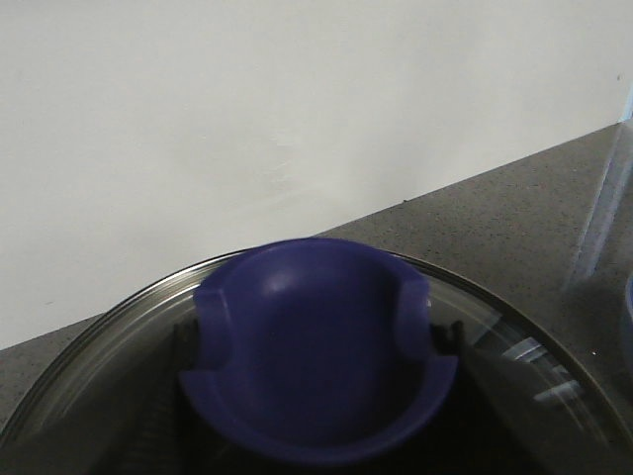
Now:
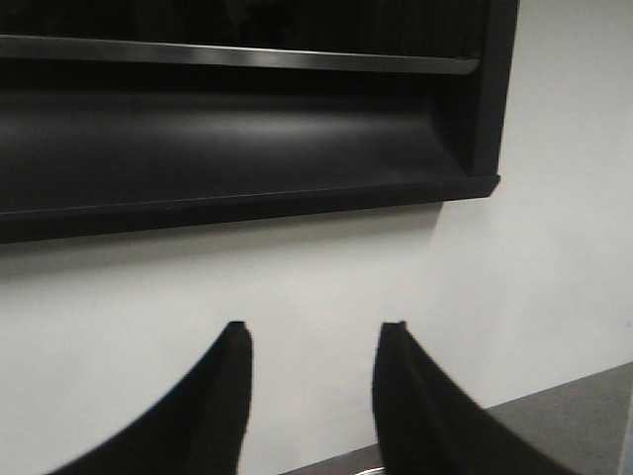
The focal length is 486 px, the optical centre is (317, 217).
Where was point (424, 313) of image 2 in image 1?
[365, 61]
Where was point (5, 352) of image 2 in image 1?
out of view
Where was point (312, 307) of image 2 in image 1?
[186, 48]
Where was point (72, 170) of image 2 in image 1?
out of view
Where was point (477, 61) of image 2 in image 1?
out of view
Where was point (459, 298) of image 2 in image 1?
[414, 38]
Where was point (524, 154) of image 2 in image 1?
out of view
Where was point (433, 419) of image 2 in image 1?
on the gripper
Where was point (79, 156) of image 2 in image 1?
out of view
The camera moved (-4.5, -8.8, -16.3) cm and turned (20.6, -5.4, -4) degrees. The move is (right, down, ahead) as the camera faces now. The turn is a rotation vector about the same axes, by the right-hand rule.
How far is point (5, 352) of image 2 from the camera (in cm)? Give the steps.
Match in image 1: out of view, so can't triangulate
Depth by eye ≈ 39.9 cm
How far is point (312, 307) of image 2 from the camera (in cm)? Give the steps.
Match in image 1: (186, 48)
Lens distortion: small
Without the rotation = (186, 48) rotated by (-20.6, 5.4, 4) degrees = (246, 224)
Disparity in y = 224 - 307 = -83 px
Pixels from centre = 224 - 217 = 7 px
Depth = (focal length · move down - pixels from centre · move ahead) / disparity = (486 · (-8.8) - 7 · (-16.3)) / (-83) = (-4276.8 - (-114.1)) / (-83) = -4162.7 / (-83) = 50.2 cm
